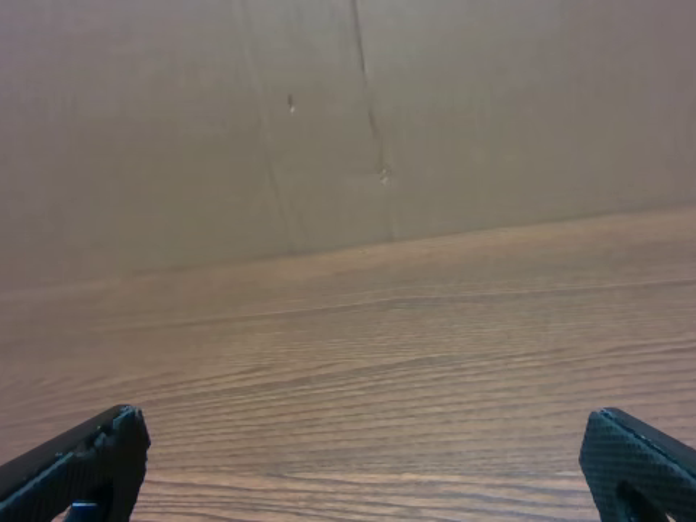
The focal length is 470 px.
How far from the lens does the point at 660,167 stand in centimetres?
54.3

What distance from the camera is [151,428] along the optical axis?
1.342 ft

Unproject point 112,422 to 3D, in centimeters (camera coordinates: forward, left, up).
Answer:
(8.5, 4.2, -2.9)

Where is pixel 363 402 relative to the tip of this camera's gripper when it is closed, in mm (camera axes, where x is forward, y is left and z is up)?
(283, -10, -79)

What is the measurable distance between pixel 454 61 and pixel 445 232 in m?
0.214

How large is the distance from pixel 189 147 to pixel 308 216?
18.9 cm

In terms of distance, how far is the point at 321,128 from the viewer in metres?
0.606

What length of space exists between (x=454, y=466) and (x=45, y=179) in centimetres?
71.9

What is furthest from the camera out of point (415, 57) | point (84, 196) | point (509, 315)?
point (84, 196)

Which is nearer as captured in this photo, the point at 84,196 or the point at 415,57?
the point at 415,57

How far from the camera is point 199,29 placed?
58.2 centimetres

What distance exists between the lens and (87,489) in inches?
3.08

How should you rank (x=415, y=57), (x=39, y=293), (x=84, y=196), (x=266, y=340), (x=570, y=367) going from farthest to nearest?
(x=39, y=293)
(x=84, y=196)
(x=415, y=57)
(x=266, y=340)
(x=570, y=367)

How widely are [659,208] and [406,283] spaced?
0.328 m

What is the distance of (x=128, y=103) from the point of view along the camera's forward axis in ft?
2.109

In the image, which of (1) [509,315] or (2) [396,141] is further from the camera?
(2) [396,141]

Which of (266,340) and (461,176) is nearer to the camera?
(266,340)

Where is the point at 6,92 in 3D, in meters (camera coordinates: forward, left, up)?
(0.670, 0.478, 0.237)

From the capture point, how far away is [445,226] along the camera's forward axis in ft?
2.058

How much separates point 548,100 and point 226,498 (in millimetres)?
518

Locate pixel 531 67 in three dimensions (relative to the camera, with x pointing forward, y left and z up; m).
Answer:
(0.527, -0.210, 0.221)

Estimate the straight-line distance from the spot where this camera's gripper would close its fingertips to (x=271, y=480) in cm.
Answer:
26.8

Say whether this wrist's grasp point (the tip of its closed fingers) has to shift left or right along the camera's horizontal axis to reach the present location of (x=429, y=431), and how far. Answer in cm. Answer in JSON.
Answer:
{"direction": "right", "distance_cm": 5.6}

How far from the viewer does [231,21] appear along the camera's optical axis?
0.571 meters

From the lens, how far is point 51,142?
2.270 ft

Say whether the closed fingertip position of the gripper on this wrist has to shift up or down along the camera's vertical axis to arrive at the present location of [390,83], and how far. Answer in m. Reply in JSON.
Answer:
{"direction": "up", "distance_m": 0.249}

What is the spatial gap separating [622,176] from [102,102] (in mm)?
685
